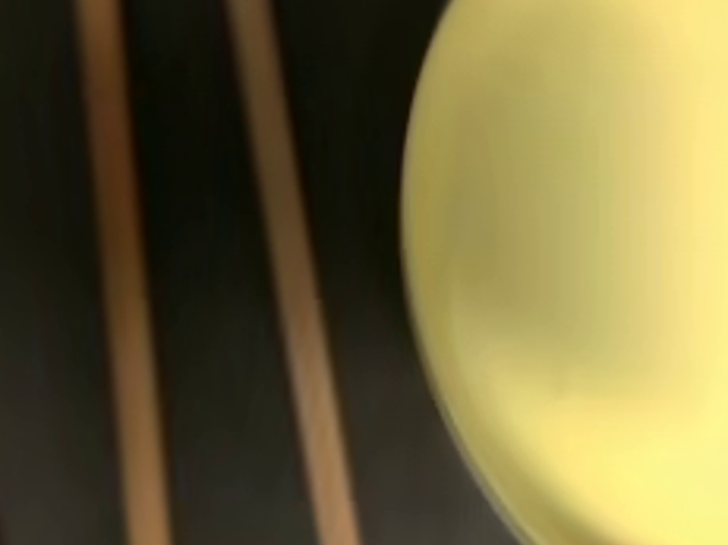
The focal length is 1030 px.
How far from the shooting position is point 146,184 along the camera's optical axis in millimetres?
211

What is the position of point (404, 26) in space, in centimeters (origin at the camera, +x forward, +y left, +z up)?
(22.1, -0.9, 5.3)

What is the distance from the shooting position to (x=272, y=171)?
0.214 m

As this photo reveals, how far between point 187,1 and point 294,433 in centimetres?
9.4

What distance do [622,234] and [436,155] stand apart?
0.046 meters

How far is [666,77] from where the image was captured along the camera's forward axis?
0.722ft

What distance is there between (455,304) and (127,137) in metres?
0.076

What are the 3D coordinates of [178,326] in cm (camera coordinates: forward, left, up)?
(20.7, 3.7, -1.1)

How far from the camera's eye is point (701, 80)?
0.221 meters

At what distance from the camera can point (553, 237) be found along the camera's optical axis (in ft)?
0.691

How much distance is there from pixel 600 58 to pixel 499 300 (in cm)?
5.8

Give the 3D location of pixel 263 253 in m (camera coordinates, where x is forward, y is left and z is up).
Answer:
(0.211, 0.021, 0.004)

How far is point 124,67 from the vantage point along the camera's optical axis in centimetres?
21.5

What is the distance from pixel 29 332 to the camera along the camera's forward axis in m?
0.205

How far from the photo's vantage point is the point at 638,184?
216 millimetres

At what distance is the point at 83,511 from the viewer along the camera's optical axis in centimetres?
20.0

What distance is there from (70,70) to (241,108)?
0.036 metres

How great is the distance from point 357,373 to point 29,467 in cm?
6.6
